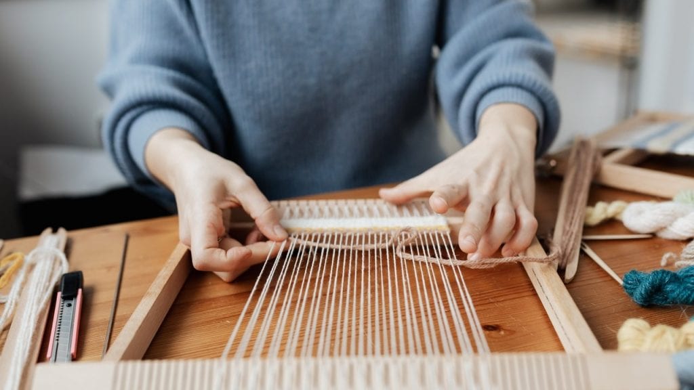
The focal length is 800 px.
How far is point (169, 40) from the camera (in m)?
0.950
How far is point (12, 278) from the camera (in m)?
0.742
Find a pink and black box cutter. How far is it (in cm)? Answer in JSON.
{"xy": [66, 319], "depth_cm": 66.9}
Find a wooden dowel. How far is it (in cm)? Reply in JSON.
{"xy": [115, 297], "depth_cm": 70.4}
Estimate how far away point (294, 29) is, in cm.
97.4
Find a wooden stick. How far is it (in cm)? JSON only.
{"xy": [574, 200], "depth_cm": 82.5}
